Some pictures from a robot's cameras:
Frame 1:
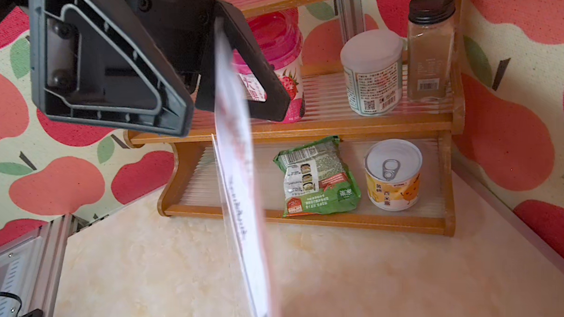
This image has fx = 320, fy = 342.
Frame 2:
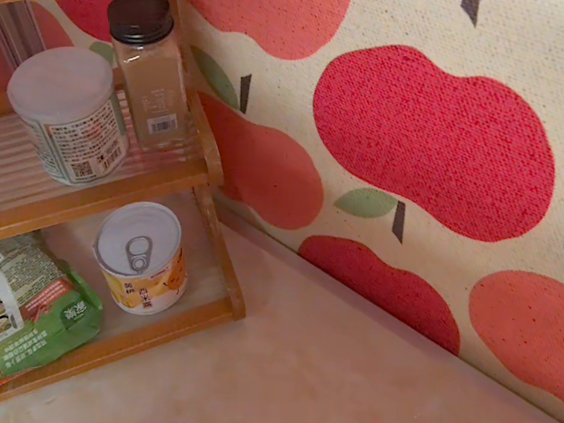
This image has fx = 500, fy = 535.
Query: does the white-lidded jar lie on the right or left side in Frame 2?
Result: left
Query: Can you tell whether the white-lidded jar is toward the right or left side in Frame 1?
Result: right
